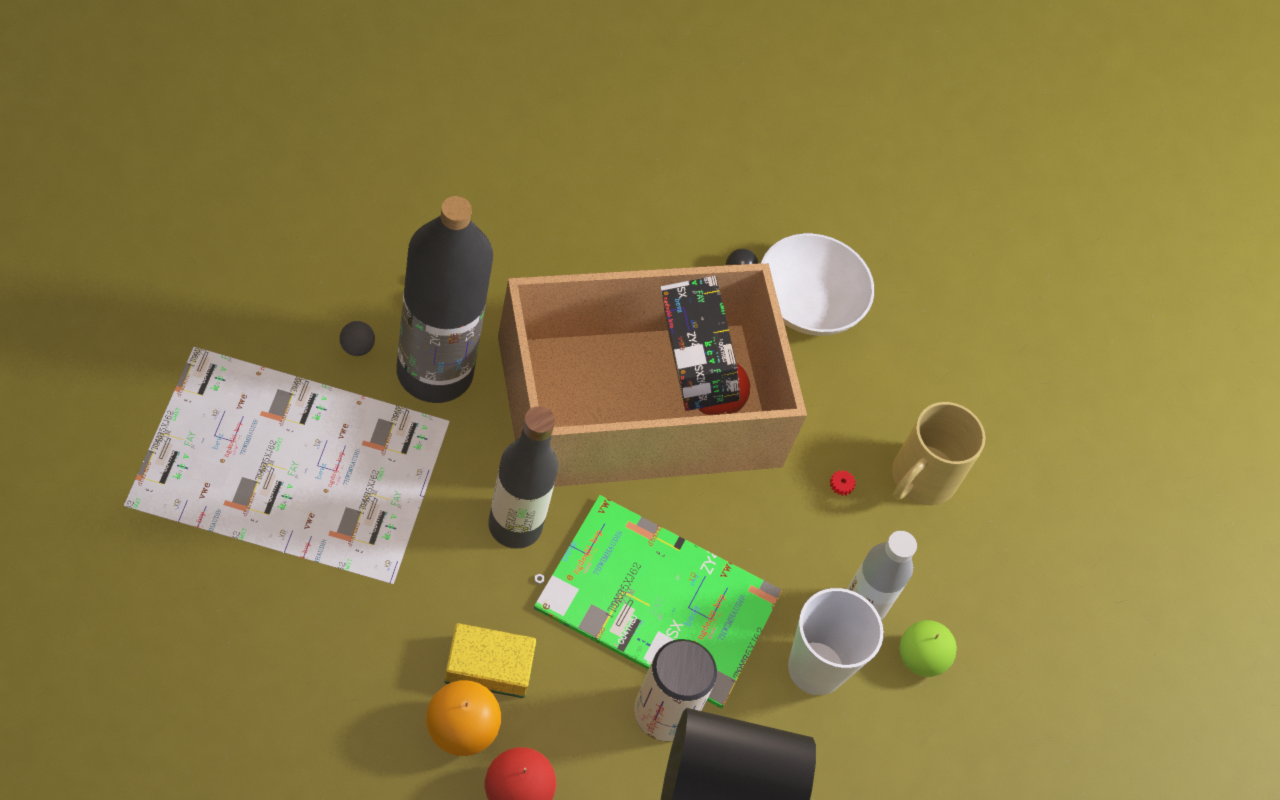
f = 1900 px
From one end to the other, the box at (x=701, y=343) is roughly 0.5 ft.
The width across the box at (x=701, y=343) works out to 0.2 ft.
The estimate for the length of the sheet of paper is 1.0 ft.
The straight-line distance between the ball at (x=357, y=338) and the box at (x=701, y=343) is 1.3 ft.
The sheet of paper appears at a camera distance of 6.8 ft.
